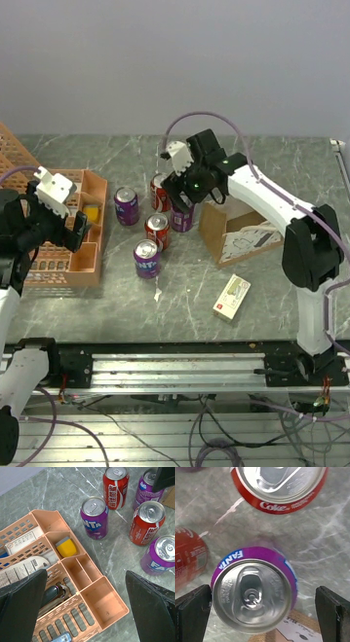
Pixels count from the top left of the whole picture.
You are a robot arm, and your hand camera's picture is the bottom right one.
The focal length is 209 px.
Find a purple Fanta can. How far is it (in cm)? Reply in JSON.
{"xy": [252, 591], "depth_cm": 14.0}
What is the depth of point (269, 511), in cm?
13.9
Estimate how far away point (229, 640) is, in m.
0.27
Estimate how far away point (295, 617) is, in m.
0.27
